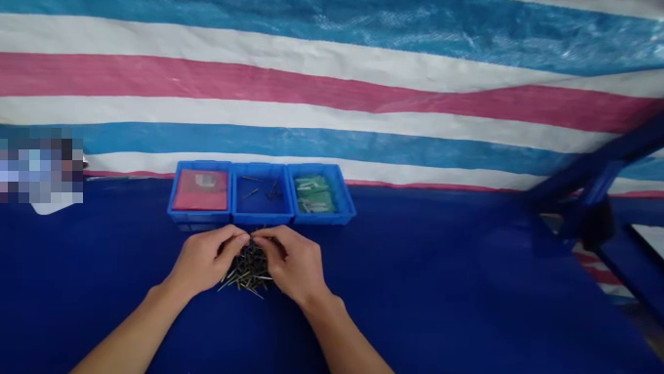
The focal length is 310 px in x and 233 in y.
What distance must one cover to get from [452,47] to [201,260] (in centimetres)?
45.5

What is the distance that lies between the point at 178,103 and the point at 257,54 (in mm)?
153

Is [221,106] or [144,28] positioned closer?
[144,28]

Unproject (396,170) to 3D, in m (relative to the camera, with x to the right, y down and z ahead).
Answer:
(0.113, -0.041, 0.621)

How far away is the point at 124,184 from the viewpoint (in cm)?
48.8

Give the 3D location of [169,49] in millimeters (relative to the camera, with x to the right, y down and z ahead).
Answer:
(-206, -236, 351)

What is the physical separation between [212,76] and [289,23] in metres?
0.14

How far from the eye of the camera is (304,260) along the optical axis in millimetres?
371

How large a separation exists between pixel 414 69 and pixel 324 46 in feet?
0.39

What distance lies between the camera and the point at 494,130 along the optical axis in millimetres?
572

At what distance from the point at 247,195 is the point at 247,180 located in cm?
4.1

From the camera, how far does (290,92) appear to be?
446 mm

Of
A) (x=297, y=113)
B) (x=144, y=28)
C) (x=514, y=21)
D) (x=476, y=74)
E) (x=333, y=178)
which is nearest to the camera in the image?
(x=144, y=28)

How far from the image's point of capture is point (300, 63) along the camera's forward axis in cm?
39.4

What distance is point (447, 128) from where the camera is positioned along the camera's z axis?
0.56 m

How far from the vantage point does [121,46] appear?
33.3cm

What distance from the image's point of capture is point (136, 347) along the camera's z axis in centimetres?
29.5

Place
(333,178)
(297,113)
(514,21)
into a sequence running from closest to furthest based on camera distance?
1. (514,21)
2. (297,113)
3. (333,178)

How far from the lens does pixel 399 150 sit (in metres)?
0.58

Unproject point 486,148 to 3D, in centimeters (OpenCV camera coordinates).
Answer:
(24.8, -8.6, 60.3)

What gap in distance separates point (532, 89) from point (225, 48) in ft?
1.40

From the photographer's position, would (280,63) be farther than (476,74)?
No
